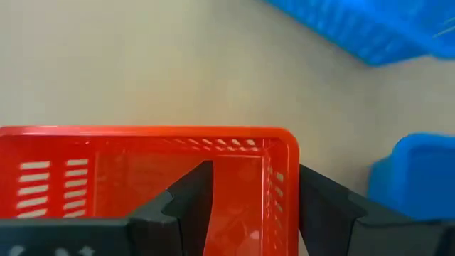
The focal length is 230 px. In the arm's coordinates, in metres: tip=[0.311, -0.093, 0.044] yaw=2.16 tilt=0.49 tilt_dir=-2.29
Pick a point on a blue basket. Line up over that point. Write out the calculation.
Blue basket: at (389, 32)
Where the gripper would land: (253, 167)
Error right in the picture ≈ 0.063 m
Error up in the picture ≈ 0.061 m
Picture right, in the arm's axes = (cos(yaw), sin(yaw)) = (cos(2.16), sin(2.16)) = (-0.556, 0.831)
Picture up, in the arm's axes = (-sin(yaw), cos(yaw)) = (-0.831, -0.556)
Move = error right × picture right + error up × picture up = 0.063 × (-0.556, 0.831) + 0.061 × (-0.831, -0.556) = (-0.086, 0.018) m
New position = tip + move = (0.311, -0.093) + (-0.086, 0.018) = (0.225, -0.075) m
Length of the move = √((-0.086)² + 0.018²) = 0.088 m
Lined up before the move (within 0.02 m)? 0.088 ≥ 0.02, so no
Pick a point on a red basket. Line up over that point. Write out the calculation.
Red basket: at (84, 171)
Where the gripper would land: (253, 167)
Error right in the picture ≈ -0.110 m
Error up in the picture ≈ -0.002 m
Picture right, in the arm's axes = (cos(yaw), sin(yaw)) = (cos(2.16), sin(2.16)) = (-0.556, 0.831)
Picture up, in the arm's axes = (-sin(yaw), cos(yaw)) = (-0.831, -0.556)
Move = error right × picture right + error up × picture up = -0.110 × (-0.556, 0.831) + (-0.002) × (-0.831, -0.556) = (0.063, -0.090) m
New position = tip + move = (0.311, -0.093) + (0.063, -0.090) = (0.374, -0.183) m
Length of the move = √(0.063² + (-0.090)²) = 0.110 m
Lined up before the move (within 0.02 m)? 0.110 ≥ 0.02, so no
